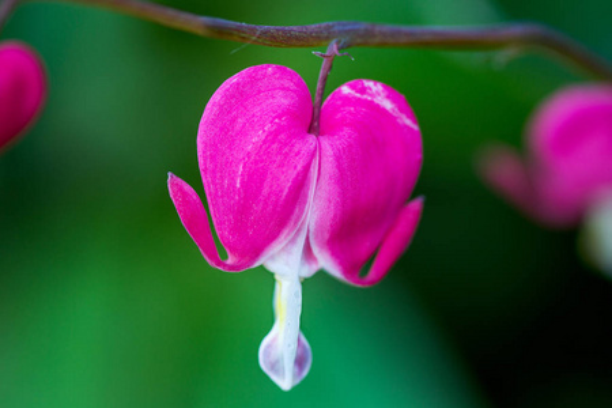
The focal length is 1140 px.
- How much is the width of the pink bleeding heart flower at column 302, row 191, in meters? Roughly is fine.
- 0.02 meters.
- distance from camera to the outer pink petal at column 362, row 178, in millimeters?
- 104 millimeters.
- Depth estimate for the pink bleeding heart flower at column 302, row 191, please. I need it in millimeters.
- 104 millimeters.
